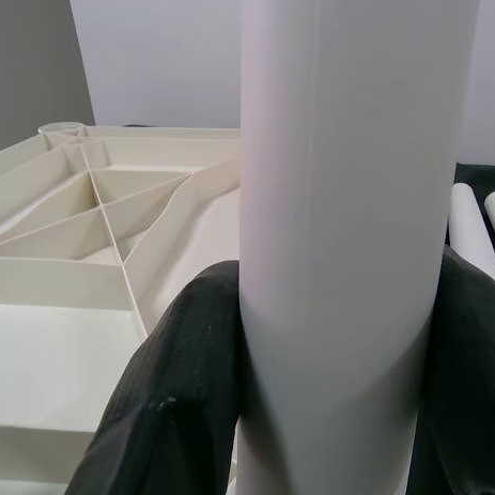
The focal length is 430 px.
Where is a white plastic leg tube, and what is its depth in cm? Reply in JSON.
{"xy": [355, 66], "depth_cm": 5.6}
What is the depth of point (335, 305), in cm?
6.2
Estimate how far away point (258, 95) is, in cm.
6.2
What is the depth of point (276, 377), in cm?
6.8
